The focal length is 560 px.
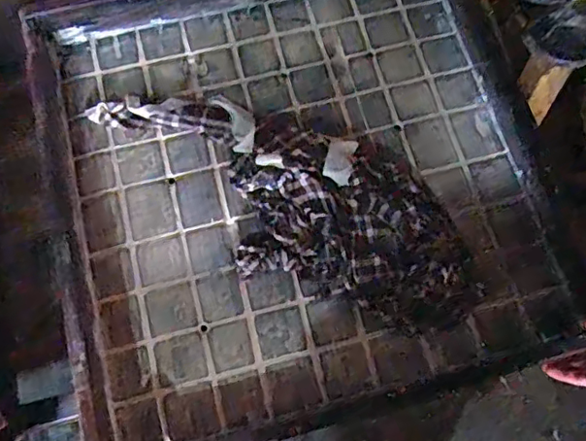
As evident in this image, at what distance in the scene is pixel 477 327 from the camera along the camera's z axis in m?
0.621

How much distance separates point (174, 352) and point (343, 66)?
411mm

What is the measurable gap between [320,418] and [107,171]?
38.1cm

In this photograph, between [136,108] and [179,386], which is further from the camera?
[136,108]

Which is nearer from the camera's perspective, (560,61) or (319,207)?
(319,207)

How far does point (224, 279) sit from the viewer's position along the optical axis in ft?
2.096

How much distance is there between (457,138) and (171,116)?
0.356 metres

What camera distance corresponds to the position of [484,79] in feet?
2.338

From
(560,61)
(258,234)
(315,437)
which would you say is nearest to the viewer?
(315,437)

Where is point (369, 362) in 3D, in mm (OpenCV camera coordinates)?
(83, 155, 612)

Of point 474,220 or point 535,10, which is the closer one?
point 474,220

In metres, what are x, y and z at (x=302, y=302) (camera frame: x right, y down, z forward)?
(0.010, 0.092, 0.631)

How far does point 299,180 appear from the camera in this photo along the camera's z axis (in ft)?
2.099

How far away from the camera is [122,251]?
2.124 ft

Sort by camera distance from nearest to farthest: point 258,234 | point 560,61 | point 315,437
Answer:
point 315,437
point 258,234
point 560,61

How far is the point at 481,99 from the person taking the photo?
27.85 inches

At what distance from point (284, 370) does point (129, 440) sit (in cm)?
17.5

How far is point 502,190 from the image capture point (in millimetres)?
674

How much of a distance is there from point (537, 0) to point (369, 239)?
2.231 ft

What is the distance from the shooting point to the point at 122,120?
0.693 m

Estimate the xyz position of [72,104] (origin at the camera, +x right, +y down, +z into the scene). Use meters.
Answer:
(-0.277, -0.146, 0.703)

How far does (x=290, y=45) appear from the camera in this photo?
738mm

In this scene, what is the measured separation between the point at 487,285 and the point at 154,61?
498mm
